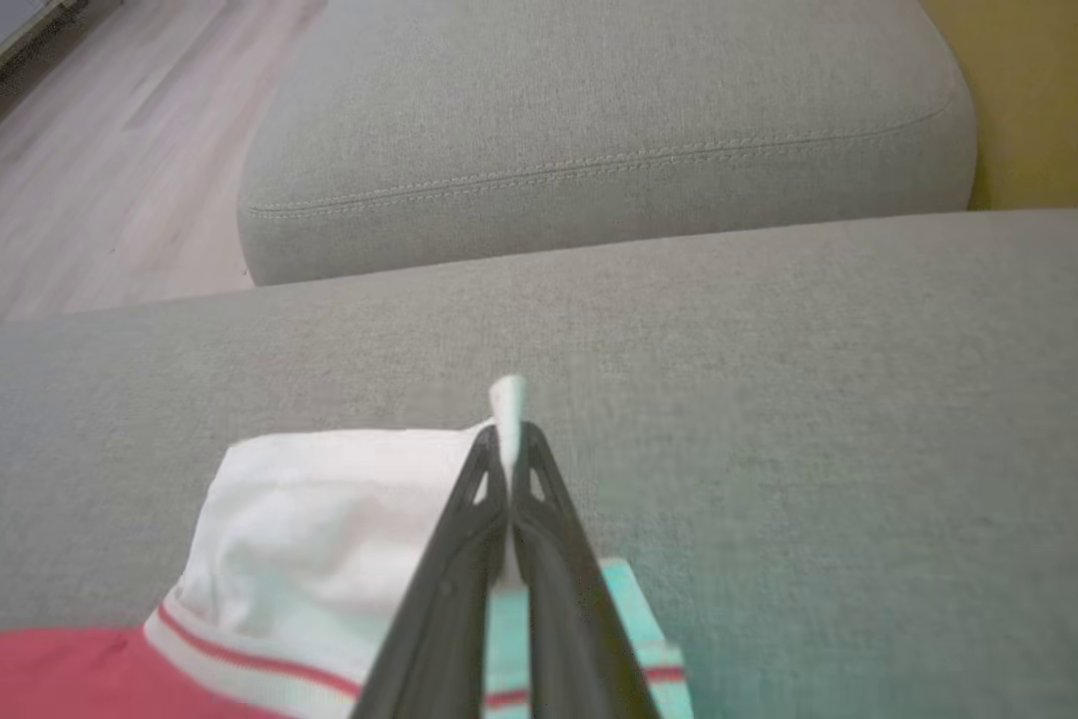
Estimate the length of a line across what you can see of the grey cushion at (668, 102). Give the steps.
True size ≈ 50.8 cm
Endpoints: (251, 147), (957, 71)
Size in the image = √((957 − 251)² + (147 − 71)²) = 710 px
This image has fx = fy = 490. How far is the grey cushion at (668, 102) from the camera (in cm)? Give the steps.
Distance from the camera = focal length × true size ÷ size in the image = 490 × 50.8 ÷ 710 = 35.1 cm
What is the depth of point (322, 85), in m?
0.402
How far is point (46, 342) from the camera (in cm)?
29.1
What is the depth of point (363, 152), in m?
0.355
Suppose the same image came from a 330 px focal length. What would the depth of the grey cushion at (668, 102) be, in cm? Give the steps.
Distance from the camera = focal length × true size ÷ size in the image = 330 × 50.8 ÷ 710 = 23.6 cm
